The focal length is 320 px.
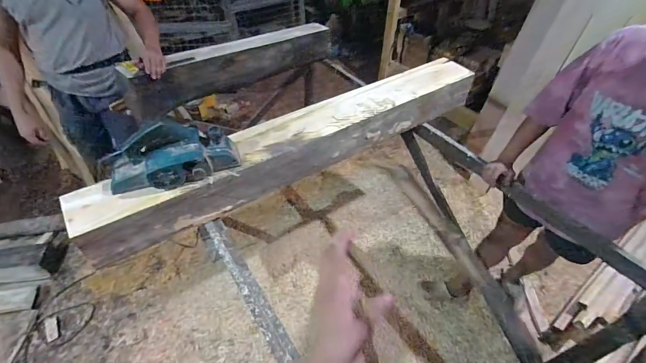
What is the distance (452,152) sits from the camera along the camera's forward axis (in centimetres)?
126.4

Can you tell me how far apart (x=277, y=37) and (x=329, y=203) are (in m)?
0.924

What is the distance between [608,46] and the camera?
34.97 inches

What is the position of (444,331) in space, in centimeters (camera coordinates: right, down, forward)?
(56.3, 69.7, 148.3)

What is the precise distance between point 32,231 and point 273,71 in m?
1.516

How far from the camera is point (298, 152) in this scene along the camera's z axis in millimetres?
1013

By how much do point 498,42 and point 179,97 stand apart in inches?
77.46

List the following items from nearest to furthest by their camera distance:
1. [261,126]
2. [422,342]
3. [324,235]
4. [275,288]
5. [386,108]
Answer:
[261,126] → [386,108] → [422,342] → [275,288] → [324,235]

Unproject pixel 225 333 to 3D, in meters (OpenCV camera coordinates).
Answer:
(-0.454, 0.707, 1.490)

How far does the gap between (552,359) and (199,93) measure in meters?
1.929

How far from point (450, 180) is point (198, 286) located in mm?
1587

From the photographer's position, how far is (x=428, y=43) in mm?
2415

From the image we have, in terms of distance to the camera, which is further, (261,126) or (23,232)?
(23,232)

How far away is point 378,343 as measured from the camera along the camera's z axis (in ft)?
4.626

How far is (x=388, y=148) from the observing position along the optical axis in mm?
2405

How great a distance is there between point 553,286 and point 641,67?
1287 millimetres

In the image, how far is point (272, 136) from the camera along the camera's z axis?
1007 mm

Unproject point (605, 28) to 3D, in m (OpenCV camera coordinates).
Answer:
(1.221, -0.662, 1.388)

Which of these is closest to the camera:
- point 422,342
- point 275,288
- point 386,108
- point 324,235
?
point 386,108

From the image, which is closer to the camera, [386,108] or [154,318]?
[386,108]

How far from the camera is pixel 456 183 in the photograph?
199.3 cm

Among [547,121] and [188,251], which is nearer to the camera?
[547,121]

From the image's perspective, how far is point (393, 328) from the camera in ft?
4.823
